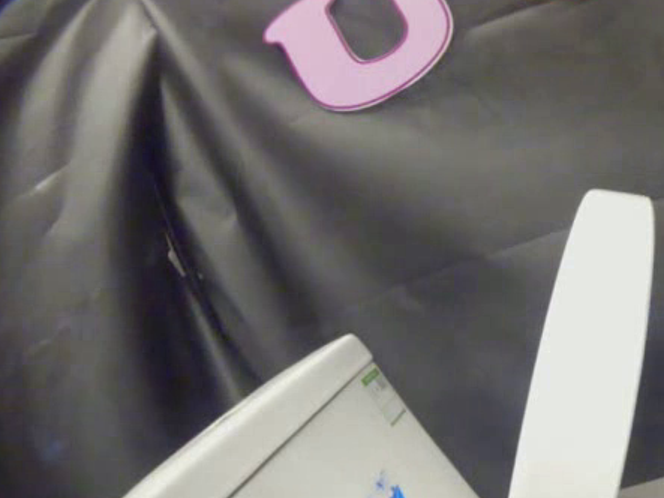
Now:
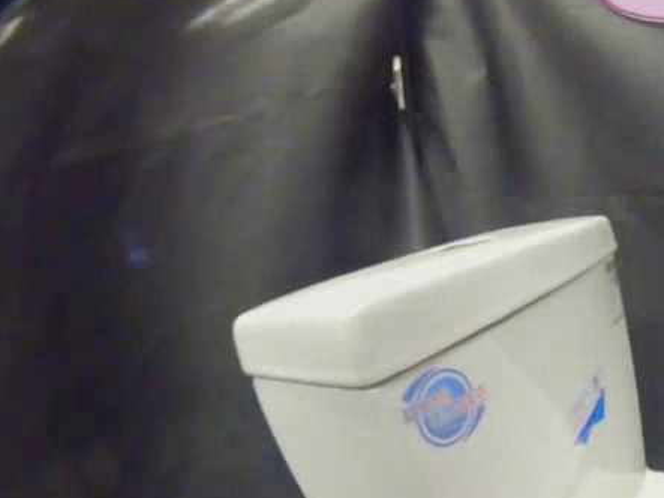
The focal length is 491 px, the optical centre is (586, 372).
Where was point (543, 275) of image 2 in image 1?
[276, 421]
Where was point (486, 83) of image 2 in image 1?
[241, 225]
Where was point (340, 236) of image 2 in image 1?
[175, 410]
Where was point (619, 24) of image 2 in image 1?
[335, 121]
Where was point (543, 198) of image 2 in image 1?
[331, 315]
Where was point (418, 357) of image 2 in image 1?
out of view
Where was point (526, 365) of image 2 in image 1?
out of view
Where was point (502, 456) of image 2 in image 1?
out of view
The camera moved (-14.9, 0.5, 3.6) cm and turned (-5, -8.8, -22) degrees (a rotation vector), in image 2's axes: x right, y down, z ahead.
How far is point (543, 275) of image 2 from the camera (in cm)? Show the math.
Same point in image 1: (276, 421)
Lens distortion: too large to triangulate
Depth ≈ 31.2 cm
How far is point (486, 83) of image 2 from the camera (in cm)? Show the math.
Same point in image 1: (241, 225)
Lens distortion: too large to triangulate
Depth ≈ 59.4 cm
